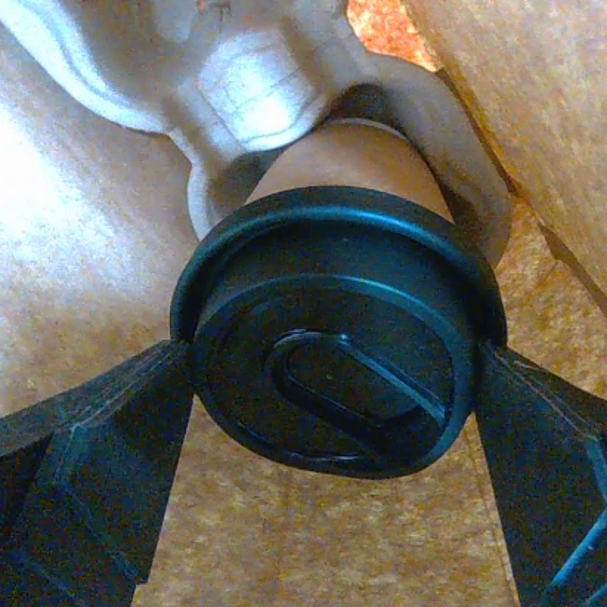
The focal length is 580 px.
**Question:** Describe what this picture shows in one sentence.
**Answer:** A gripper's two black jaws are on either side of a coffee cup with a black lid, which sits in a grey molded carrier above a brown surface.

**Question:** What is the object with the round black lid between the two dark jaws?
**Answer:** It is a disposable coffee cup.

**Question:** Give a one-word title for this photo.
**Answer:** Coffee

**Question:** Side offset from my fingertips to the coffee cup at <333, 331> in centimetres?
**Answer:** right: 0.3

